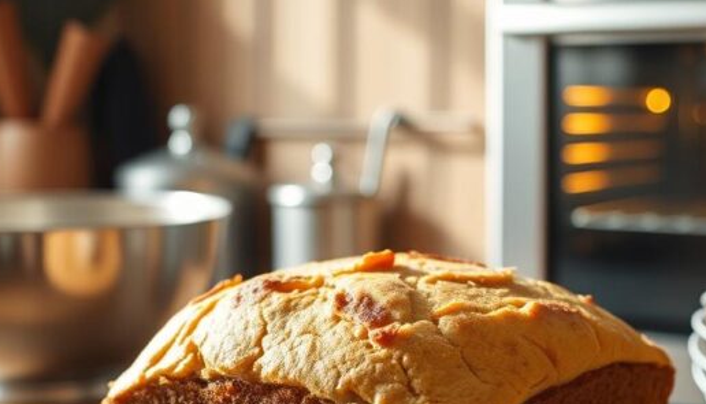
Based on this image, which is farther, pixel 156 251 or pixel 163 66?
pixel 163 66

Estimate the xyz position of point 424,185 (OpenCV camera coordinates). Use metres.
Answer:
(0.10, -0.02, 1.82)

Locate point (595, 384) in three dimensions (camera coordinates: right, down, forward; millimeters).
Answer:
(137, 103, 713)

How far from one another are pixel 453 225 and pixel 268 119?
14.2 inches

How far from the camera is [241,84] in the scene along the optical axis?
201 centimetres

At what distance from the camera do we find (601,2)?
4.17 feet

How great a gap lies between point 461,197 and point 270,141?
0.35m

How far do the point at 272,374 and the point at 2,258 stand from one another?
18.8 inches

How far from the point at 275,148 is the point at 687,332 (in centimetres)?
87

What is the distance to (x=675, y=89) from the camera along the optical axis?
4.16ft

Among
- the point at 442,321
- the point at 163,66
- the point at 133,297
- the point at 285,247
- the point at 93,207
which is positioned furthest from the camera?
the point at 163,66

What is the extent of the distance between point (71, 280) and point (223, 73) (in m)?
0.98

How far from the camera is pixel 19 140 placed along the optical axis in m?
1.86

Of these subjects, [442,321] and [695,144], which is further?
[695,144]

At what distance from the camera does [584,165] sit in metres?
1.34

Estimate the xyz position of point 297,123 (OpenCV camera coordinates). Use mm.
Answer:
(-82, -117, 1935)

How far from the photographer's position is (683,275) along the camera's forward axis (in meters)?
1.26

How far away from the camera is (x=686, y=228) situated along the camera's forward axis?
1.25 metres

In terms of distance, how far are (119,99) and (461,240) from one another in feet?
1.97

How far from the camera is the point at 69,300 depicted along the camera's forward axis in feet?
3.58

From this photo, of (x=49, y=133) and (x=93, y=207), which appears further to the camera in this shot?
(x=49, y=133)

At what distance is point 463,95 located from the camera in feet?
5.81

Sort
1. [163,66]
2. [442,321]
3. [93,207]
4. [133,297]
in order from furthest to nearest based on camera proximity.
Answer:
[163,66] > [93,207] > [133,297] > [442,321]
